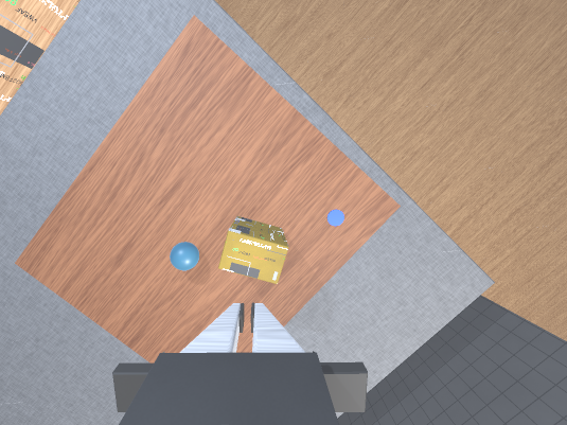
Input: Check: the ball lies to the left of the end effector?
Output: yep
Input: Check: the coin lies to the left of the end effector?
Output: nope
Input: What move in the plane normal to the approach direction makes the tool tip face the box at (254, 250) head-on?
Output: 0.001 meters right / 0.007 meters up
